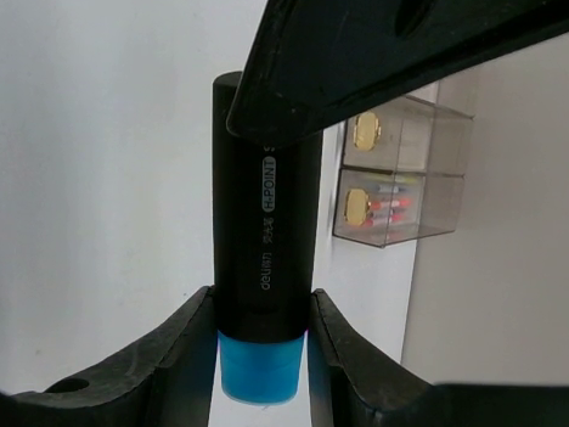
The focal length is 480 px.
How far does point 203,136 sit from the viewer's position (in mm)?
380

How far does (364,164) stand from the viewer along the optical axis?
515 millimetres

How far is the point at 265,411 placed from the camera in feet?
1.625

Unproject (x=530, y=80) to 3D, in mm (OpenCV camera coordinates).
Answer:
(315, -169, 617)

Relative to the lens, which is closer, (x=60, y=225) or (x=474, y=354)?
(x=60, y=225)

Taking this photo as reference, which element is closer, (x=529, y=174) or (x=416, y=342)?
(x=529, y=174)

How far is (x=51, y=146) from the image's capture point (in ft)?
0.953

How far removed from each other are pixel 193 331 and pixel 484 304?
2.125ft

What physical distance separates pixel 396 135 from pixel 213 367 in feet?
1.893

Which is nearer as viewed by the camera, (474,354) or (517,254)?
(517,254)

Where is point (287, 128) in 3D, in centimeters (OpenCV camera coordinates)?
(0.1, -1.7, 10.0)

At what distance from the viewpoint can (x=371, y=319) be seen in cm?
65.1

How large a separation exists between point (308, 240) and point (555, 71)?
60.6cm

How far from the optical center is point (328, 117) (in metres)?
0.098

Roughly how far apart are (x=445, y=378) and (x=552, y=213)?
0.946 ft

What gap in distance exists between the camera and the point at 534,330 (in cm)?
62.4

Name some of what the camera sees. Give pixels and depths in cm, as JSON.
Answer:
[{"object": "blue-tipped marker", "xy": [262, 252], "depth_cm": 11.9}]

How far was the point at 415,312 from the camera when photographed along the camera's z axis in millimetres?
739
